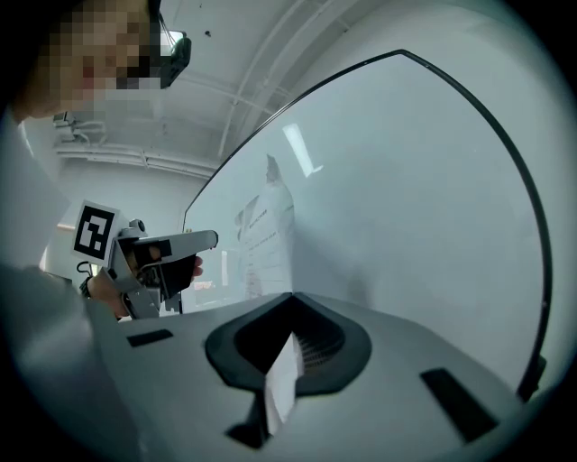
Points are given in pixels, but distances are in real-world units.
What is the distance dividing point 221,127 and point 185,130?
0.63 metres

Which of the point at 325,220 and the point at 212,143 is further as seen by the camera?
the point at 212,143

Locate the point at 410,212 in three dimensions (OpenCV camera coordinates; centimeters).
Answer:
(13.0, -1.7, 11.7)

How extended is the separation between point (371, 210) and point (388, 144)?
0.305ft

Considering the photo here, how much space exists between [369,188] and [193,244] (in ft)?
0.76

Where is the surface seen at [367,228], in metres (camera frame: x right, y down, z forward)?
(0.090, 0.001, 0.145)

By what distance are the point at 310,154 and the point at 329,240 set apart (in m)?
0.14

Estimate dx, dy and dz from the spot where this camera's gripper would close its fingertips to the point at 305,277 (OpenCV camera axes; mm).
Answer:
(29, 16, 76)

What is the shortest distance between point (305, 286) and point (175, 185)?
7.739ft

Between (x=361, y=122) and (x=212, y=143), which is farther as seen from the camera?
(x=212, y=143)

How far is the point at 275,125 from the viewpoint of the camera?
0.930 feet

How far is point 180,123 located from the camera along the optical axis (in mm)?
1459

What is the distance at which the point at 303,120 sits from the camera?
0.23 m

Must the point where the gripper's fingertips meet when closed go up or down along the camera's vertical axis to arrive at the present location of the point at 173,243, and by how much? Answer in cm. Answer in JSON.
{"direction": "up", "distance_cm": 3.4}

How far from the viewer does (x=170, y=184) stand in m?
1.59

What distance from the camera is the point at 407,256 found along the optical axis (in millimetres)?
115

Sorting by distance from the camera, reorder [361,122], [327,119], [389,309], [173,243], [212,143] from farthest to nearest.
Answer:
1. [212,143]
2. [327,119]
3. [361,122]
4. [173,243]
5. [389,309]

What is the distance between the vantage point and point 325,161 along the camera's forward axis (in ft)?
0.63

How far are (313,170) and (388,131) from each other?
0.404ft

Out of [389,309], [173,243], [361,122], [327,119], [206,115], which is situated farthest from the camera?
[206,115]

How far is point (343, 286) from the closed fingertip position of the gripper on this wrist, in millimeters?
86

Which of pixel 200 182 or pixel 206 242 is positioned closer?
pixel 206 242

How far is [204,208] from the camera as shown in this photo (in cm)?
48.4

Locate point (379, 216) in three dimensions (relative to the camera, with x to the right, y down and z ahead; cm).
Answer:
(10.2, -1.3, 13.8)

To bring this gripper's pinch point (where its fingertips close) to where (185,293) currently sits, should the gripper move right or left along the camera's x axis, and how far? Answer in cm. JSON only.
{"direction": "left", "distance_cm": 52.0}

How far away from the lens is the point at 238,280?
27.4 cm

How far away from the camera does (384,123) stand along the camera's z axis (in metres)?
0.14
